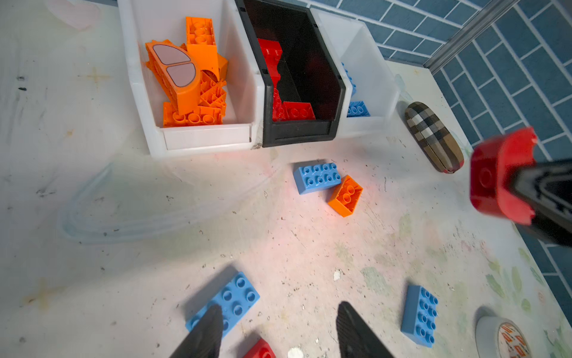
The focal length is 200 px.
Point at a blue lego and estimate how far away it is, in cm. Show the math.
Location: (237, 297)
Edges: (212, 298), (236, 323)
Span in pixels = sqrt((236 - 212)^2 + (323 - 298)^2) = 35 px
Physical span: about 3.1 cm
Distance from the camera = focal length * physical span / span in pixels = 200 * 3.1 / 35 = 17.7 cm
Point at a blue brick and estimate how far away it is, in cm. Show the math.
Location: (314, 178)
Edges: (314, 165), (320, 190)
Span in pixels = sqrt((320 - 314)^2 + (190 - 165)^2) = 26 px
Physical span: about 3.4 cm
Distance from the camera = focal length * physical span / span in pixels = 200 * 3.4 / 26 = 26.2 cm
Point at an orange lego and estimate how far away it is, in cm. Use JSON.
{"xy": [344, 199], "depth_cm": 29.1}
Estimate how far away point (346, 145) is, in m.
0.351
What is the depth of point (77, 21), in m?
0.247
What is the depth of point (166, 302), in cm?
18.8
